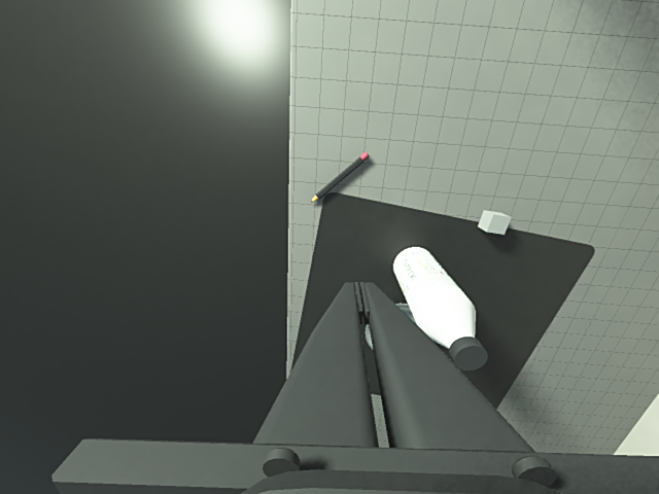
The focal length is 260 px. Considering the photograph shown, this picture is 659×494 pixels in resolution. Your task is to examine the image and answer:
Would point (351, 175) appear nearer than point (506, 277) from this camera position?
Yes

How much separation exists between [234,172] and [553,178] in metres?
1.219

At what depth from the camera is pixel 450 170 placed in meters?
0.370

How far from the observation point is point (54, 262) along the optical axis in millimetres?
1485

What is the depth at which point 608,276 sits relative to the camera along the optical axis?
16.61 inches

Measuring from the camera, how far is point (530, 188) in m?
0.376

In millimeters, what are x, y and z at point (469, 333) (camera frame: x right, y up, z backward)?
(137, -85, -255)

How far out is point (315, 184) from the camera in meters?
0.384

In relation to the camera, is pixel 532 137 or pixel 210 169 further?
pixel 210 169

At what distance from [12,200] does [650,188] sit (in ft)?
7.667

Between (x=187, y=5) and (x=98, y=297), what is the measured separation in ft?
5.268

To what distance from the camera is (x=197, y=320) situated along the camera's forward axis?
1.599m

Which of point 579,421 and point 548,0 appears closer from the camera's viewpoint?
point 548,0

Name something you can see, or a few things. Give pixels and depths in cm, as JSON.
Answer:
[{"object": "block", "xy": [494, 222], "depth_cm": 36.9}, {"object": "pencil", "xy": [341, 176], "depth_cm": 37.1}, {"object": "bottle", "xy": [440, 307], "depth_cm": 27.9}]

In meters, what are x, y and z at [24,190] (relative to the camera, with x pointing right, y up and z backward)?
(-1.572, 0.289, -1.335)

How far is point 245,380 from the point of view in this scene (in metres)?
1.769

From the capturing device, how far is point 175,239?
140.5 centimetres

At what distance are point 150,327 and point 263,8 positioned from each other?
1794 millimetres
